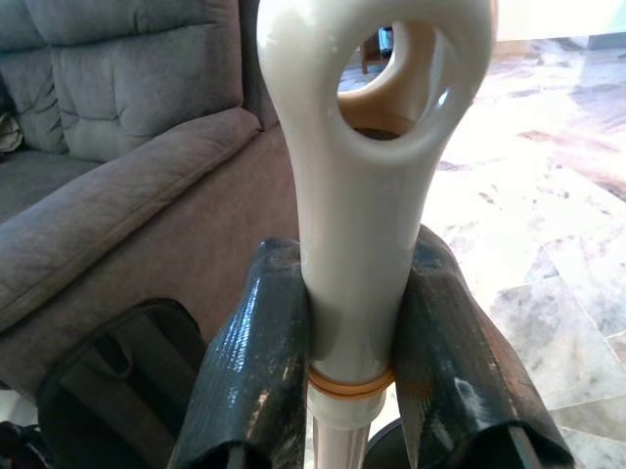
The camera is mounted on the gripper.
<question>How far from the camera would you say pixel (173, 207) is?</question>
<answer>Around 78.6 centimetres.</answer>
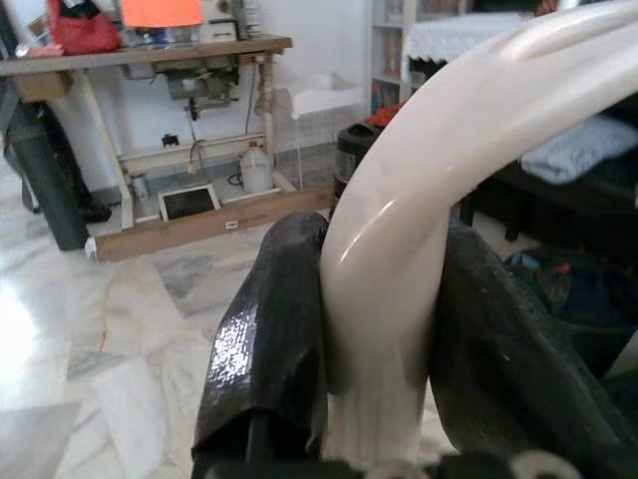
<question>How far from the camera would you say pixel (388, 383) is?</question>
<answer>Around 7.4 centimetres.</answer>
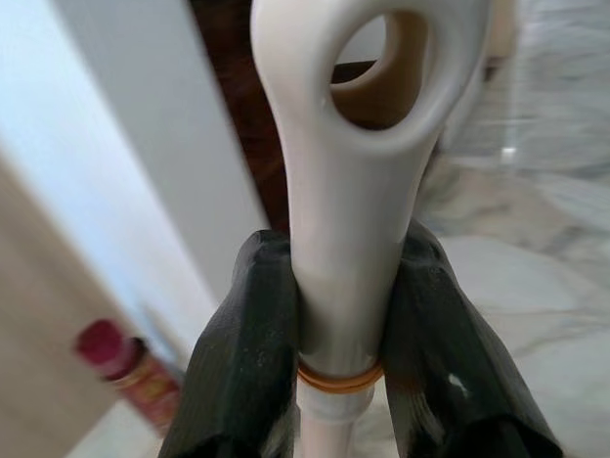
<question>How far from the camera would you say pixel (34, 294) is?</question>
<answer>Around 82.5 centimetres.</answer>
